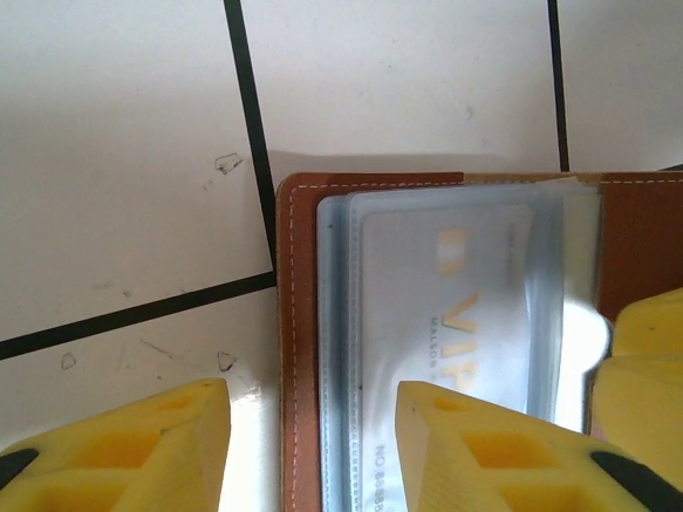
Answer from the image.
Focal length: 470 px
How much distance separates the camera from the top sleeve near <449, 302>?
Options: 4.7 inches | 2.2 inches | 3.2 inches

4.7 inches

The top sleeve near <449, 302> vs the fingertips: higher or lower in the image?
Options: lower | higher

higher

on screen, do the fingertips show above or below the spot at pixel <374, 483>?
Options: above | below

above

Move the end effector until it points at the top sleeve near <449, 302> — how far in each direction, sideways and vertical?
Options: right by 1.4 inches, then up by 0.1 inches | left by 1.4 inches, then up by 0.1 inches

right by 1.4 inches, then up by 0.1 inches

